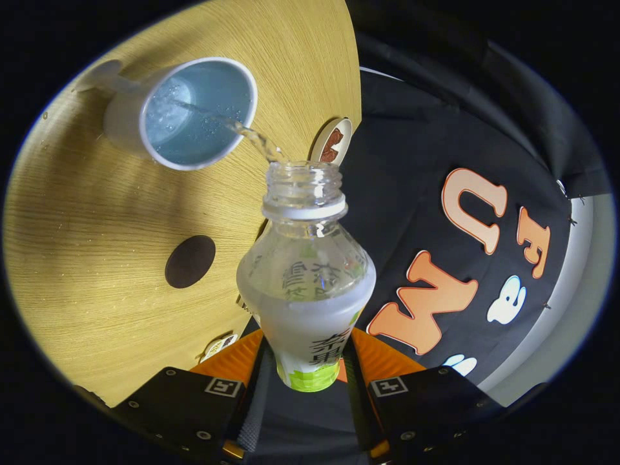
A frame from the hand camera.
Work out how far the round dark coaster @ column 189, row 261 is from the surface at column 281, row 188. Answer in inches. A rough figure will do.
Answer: 13 in.
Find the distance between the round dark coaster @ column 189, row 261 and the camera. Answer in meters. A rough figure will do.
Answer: 0.32 m.
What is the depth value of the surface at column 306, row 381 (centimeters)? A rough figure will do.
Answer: 12 cm.
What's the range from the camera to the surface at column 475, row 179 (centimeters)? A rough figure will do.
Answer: 58 cm.
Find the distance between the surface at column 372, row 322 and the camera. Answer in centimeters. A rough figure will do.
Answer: 59 cm.
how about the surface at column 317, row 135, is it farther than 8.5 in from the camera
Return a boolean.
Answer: True
